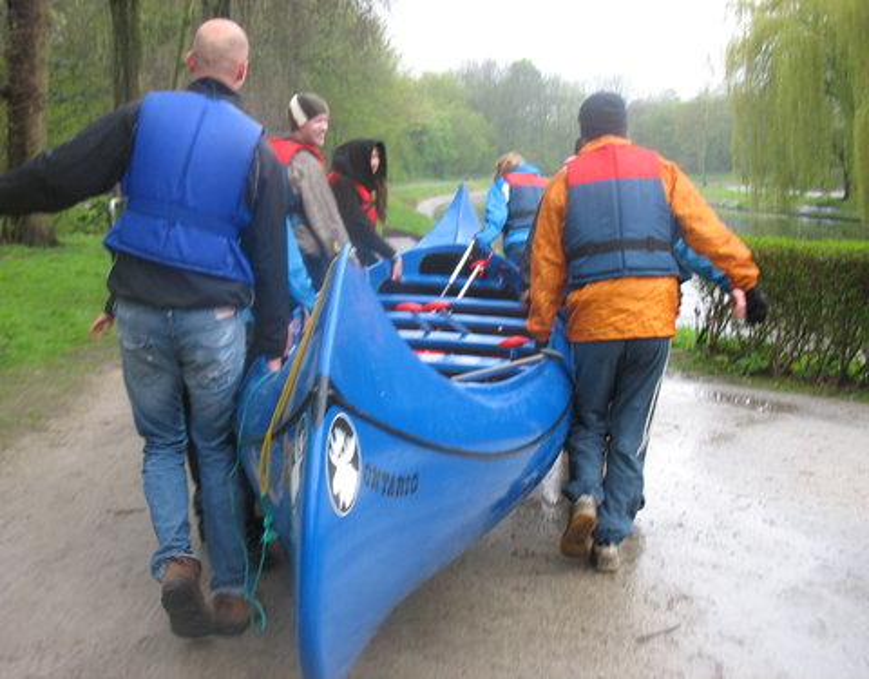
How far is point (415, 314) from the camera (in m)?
5.52
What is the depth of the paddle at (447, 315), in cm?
546.1
